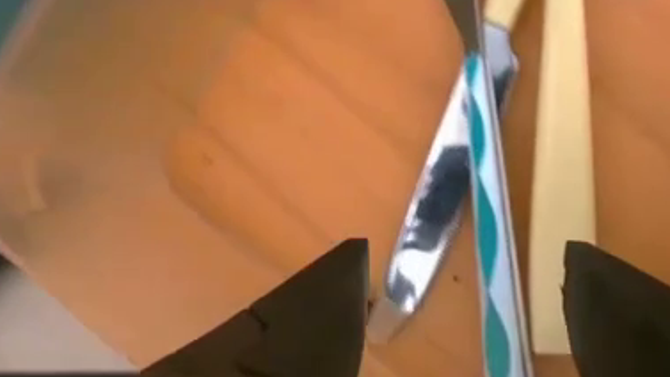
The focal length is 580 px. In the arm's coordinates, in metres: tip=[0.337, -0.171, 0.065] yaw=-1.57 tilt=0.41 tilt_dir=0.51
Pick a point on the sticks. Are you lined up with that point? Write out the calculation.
Sticks: at (482, 200)
Spot straight below the gripper: (501, 226)
Error right in the picture ≈ -0.005 m
Error up in the picture ≈ 0.008 m
Picture right, in the arm's axes = (cos(yaw), sin(yaw)) = (cos(-1.57), sin(-1.57)) = (0.001, -1.000)
Picture up, in the arm's axes = (-sin(yaw), cos(yaw)) = (1.000, 0.001)
Move = error right × picture right + error up × picture up = -0.005 × (0.001, -1.000) + 0.008 × (1.000, 0.001) = (0.008, 0.005) m
Target = tip + move = (0.337, -0.171) + (0.008, 0.005) = (0.345, -0.166) m
Length of the move = √(0.008² + 0.005²) = 0.009 m
Lined up (within 0.02 m)? 0.009 < 0.02, so yes
